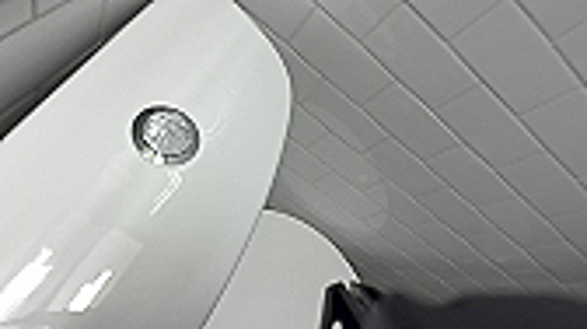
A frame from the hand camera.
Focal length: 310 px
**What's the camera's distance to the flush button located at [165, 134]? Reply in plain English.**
Maybe 10.8 inches.

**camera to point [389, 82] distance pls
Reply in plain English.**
I'd estimate 17.6 inches.

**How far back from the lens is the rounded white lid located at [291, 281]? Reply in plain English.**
It's 28.1 inches away.

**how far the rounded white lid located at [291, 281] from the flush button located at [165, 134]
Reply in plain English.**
Around 21.0 inches.

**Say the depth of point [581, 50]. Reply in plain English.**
Somewhere near 13.6 inches.

